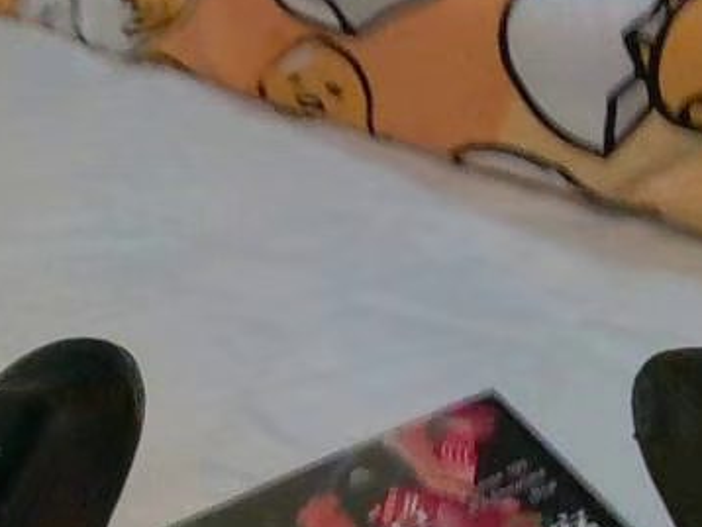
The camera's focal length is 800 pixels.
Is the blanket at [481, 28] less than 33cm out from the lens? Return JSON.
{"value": false}
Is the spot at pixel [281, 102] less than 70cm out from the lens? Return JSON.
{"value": true}
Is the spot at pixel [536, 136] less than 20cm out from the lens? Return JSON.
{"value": false}
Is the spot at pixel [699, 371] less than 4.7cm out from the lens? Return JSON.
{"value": false}
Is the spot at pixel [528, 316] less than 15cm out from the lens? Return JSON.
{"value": false}
